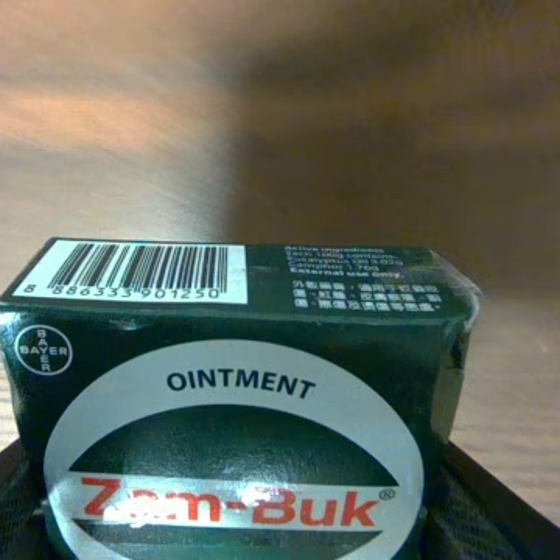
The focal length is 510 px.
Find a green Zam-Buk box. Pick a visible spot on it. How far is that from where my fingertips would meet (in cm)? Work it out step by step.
Where the fingertips would meet: pixel (235, 463), depth ≈ 9.5 cm
Green Zam-Buk box: pixel (235, 372), depth ≈ 6.3 cm
Forward = object depth − fingertip depth = 6.3 − 9.5 = -3.2 cm
Right of the fingertips ≈ 0.0 cm
Down from the fingertips ≈ -2.3 cm
Straight-line distance = √(forward² + right² + down²) = √((-3.2)² + 0.0² + (-2.3)²) = 3.9 cm
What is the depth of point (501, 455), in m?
0.135
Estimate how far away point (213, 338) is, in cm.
6.1
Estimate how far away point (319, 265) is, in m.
0.074
